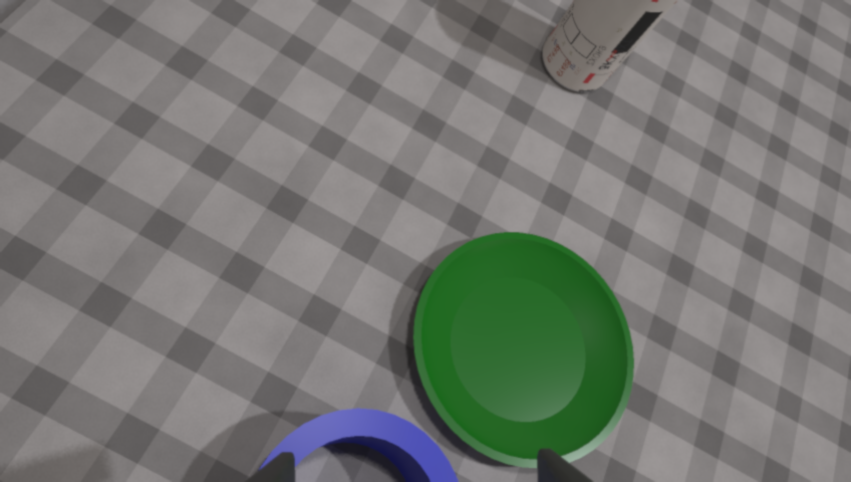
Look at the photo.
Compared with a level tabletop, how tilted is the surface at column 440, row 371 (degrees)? 30
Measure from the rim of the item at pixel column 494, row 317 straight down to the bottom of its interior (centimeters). 1.3
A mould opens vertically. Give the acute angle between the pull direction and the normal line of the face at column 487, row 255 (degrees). 32
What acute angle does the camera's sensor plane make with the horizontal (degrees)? 26
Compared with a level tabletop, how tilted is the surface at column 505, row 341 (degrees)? 0
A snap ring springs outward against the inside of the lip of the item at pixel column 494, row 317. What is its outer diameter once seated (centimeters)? 12.9
